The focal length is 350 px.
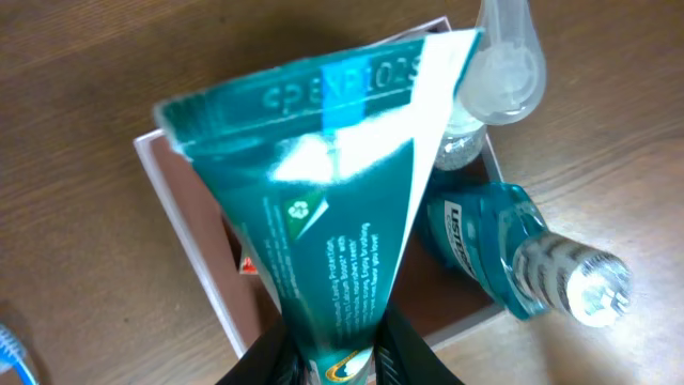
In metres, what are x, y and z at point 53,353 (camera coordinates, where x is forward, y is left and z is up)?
(0.284, 0.240, -0.132)

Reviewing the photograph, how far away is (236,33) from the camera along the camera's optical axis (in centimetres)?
27.5

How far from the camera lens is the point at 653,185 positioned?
34.0 centimetres

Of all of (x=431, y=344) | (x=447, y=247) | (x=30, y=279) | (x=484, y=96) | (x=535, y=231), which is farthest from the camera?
(x=30, y=279)

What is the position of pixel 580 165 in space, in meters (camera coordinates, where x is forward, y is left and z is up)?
(0.327, -0.226, 0.027)

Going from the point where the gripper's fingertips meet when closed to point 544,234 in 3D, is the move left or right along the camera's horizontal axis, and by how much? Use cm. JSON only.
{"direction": "right", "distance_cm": 9.6}

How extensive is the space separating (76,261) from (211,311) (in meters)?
0.115

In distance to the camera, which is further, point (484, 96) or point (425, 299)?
point (425, 299)

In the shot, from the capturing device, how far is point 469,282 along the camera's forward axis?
0.915ft

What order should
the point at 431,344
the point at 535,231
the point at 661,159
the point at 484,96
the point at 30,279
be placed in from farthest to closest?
the point at 661,159 > the point at 30,279 > the point at 431,344 > the point at 535,231 > the point at 484,96

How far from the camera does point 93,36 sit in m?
0.262

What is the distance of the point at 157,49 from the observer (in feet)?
0.883

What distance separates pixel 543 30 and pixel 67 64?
1.295ft

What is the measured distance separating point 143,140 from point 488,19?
0.180 metres

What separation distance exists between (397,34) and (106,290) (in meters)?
0.322

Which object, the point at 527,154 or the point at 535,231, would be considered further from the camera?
the point at 527,154

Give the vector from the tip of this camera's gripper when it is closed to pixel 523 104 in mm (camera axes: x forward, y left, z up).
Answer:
(42, -72, 69)

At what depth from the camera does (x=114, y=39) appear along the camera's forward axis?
0.265 meters

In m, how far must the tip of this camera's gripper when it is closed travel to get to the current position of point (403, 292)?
0.228

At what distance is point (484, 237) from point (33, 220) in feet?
1.089

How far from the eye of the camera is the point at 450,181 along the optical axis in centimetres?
24.5

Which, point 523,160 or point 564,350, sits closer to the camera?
point 523,160

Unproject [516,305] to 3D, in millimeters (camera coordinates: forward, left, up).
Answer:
(181, -91, -59)

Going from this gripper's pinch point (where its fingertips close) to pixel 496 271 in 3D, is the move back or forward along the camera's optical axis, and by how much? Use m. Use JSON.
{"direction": "forward", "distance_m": 0.087}

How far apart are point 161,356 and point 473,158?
0.299m

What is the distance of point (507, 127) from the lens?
0.313 meters

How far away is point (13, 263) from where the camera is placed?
0.273 m
